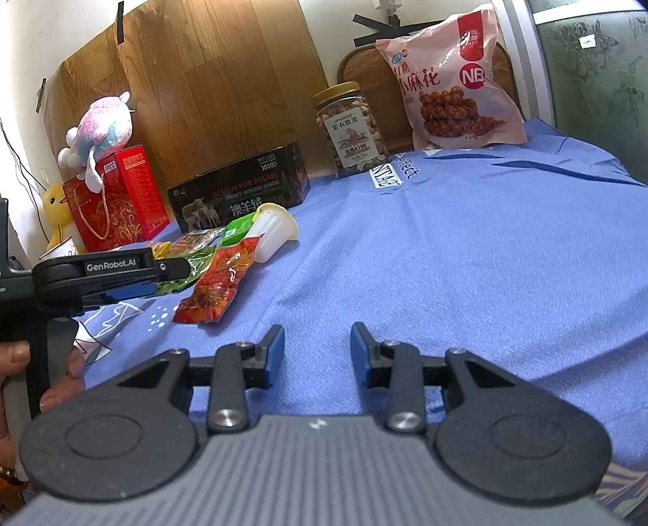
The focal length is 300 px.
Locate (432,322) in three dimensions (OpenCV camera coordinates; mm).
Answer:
(62, 33, 152)

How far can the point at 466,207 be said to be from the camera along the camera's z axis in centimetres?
24.6

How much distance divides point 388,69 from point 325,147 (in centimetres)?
20.7

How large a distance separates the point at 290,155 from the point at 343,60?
26.8 centimetres

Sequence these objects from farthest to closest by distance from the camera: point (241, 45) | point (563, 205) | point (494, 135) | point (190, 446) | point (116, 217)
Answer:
point (116, 217)
point (241, 45)
point (494, 135)
point (563, 205)
point (190, 446)

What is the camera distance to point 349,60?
0.487 metres

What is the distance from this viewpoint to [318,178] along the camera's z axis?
1.917ft

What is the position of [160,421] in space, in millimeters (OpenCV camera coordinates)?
(-32, 33, 49)

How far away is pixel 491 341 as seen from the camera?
12.7cm

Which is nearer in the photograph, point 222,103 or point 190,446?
point 190,446

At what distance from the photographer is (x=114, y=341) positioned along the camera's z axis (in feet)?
0.752

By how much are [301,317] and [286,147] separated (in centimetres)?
29.0

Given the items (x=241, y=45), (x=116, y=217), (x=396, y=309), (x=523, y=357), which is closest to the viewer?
(x=523, y=357)

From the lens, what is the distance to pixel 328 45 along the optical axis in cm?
47.7

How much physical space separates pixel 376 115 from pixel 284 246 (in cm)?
38.8

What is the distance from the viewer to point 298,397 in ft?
0.450

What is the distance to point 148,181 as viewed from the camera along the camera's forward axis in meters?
0.569

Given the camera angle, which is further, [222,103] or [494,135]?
[222,103]

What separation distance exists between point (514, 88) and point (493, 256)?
0.565m

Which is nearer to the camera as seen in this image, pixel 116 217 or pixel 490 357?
pixel 490 357

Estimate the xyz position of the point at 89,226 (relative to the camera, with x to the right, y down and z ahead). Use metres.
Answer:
(-0.512, -0.079, 0.535)

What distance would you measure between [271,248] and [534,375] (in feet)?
0.746

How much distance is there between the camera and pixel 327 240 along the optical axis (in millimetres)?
257
